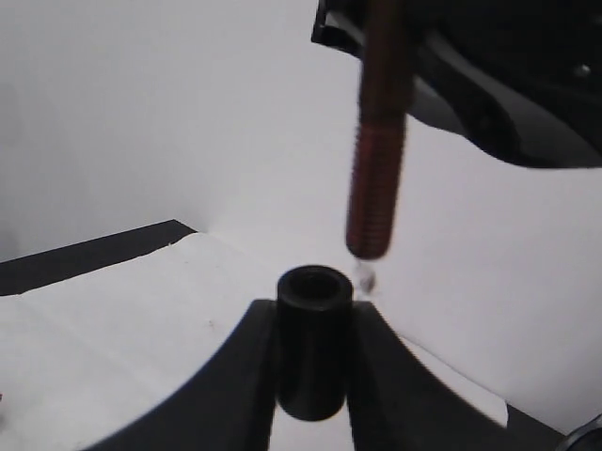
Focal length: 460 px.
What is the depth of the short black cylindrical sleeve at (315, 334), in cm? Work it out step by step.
Real size ≈ 3.6 cm
Edges: (315, 265), (315, 421)
Apparent size = 421 - 265 = 156 px
Distance from the camera = focal length × real size / apparent size = 460 × 3.6 / 156 = 10.6 cm
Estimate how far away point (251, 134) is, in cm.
78.5
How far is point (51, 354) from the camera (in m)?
0.504
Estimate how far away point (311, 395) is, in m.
0.107
